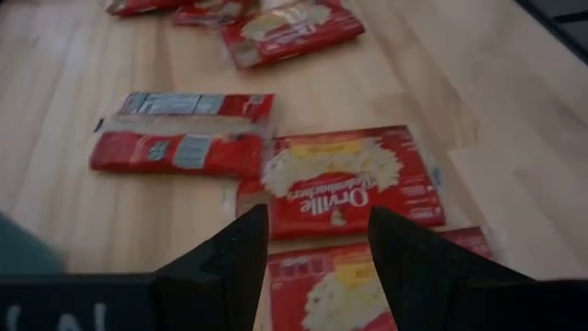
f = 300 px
Question: Which side of the frame should the arm head for if it wants to touch the popcorn bag at (188,133): left or right?
1: right
2: left
Answer: 2

Question: In a 1x2 grid whose cells are indexed by increasing x, which cell contains the popcorn bag at (188,133), column 1 or column 0?
1: column 1
2: column 0
Answer: 2

